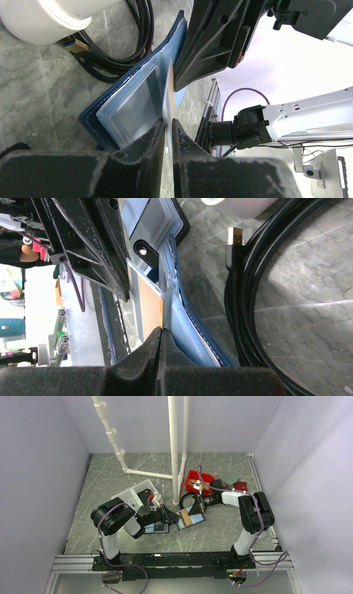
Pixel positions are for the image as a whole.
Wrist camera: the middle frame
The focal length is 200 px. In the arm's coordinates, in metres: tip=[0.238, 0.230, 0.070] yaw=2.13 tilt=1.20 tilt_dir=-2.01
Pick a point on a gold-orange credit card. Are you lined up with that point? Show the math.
Gold-orange credit card: at (147, 306)
Spot straight below the gripper: (217, 330)
Offset right in the image ≈ -0.012 m
Offset up in the image ≈ 0.020 m
Image right, in the arm's axes = (cos(yaw), sin(yaw)) = (cos(2.13), sin(2.13)) = (-0.531, 0.848)
Image up, in the arm's axes = (-sin(yaw), cos(yaw)) = (-0.848, -0.531)
Move = offset right × image right + offset up × image up = -0.012 × (-0.531, 0.848) + 0.020 × (-0.848, -0.531) = (-0.011, -0.021) m
Goal = tip + move = (0.238, 0.230) + (-0.011, -0.021) = (0.227, 0.209) m
Length of the move = √((-0.011)² + (-0.021)²) = 0.024 m
Lined up (within 0.02 m)? 0.024 ≥ 0.02, so no
